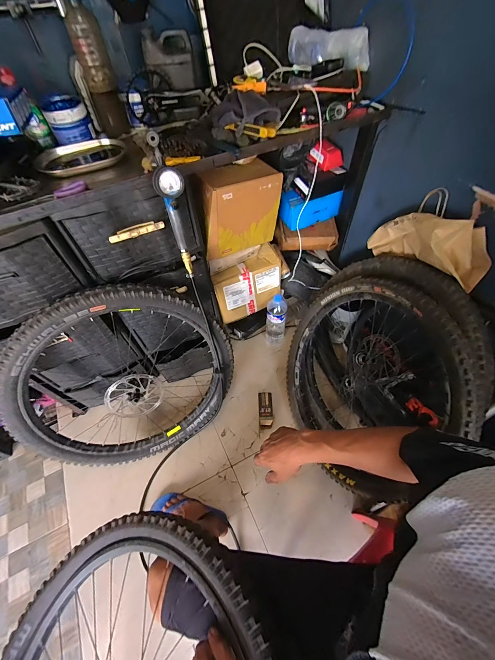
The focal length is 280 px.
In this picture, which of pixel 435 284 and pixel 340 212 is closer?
pixel 435 284

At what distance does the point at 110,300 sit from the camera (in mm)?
723

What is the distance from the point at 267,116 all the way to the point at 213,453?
110.0 centimetres

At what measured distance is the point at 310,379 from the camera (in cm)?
116.0

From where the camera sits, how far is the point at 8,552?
943 mm

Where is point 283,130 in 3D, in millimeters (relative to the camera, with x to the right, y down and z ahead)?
(98, -538, 748)

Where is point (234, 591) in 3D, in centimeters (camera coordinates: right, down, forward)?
(-2.0, 40.7, 43.1)

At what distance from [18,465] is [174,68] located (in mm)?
1471

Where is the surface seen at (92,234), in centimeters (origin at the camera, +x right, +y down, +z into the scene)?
(-38.6, -23.8, 69.1)

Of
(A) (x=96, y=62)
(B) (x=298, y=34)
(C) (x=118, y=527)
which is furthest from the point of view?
(B) (x=298, y=34)

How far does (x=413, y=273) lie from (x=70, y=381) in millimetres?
1214

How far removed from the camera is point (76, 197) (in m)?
0.590

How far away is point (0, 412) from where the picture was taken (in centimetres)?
73.7

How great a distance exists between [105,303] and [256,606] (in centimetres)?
68.9

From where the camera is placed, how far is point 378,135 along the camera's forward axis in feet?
2.762

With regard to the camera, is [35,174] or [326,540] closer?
[35,174]

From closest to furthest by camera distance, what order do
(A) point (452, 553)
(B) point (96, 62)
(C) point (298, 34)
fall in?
(A) point (452, 553) < (B) point (96, 62) < (C) point (298, 34)

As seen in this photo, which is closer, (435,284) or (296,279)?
(435,284)

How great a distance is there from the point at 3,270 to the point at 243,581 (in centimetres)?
80.2

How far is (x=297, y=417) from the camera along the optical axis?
1.115 meters

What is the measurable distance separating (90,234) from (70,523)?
3.271 feet

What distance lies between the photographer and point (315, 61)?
31.63 inches

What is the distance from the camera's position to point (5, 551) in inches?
37.23
